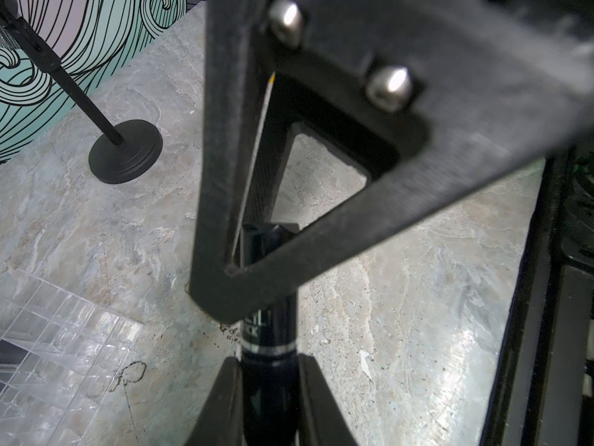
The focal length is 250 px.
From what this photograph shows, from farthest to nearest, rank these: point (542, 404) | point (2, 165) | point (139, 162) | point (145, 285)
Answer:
point (2, 165)
point (139, 162)
point (145, 285)
point (542, 404)

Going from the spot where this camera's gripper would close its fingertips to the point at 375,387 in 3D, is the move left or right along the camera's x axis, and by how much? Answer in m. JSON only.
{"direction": "right", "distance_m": 0.073}

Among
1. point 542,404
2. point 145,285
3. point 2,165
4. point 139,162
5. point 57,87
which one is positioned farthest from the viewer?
point 57,87

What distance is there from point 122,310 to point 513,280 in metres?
0.382

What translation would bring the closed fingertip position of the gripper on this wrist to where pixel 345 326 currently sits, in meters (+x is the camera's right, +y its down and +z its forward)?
(0.053, 0.036, 0.138)

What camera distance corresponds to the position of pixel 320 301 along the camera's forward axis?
24.3 centimetres

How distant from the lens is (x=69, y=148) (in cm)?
38.1

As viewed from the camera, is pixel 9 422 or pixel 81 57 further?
pixel 81 57

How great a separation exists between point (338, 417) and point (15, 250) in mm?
450

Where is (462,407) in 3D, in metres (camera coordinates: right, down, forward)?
(0.124, 0.131, 0.202)

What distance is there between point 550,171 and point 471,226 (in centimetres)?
11.0

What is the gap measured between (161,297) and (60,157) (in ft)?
1.067

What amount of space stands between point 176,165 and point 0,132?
35.6 centimetres

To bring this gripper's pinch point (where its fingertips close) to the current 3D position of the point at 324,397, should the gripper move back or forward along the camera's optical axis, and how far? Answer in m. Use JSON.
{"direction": "back", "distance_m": 0.023}

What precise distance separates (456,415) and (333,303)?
0.114 m

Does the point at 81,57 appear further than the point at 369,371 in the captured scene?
Yes

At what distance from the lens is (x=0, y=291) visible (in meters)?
0.265

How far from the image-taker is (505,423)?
19.6 centimetres

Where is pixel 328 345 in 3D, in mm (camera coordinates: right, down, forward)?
(26, 102, 225)

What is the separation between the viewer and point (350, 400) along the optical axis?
0.672 feet

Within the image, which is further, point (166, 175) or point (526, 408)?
point (166, 175)

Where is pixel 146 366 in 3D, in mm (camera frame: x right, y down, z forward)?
(-144, 128, 221)

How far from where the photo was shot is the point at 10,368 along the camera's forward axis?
0.184 metres

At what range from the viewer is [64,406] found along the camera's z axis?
0.677ft

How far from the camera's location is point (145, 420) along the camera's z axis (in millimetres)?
201

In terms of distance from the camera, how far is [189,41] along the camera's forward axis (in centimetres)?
51.0

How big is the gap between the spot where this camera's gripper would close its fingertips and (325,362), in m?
0.143
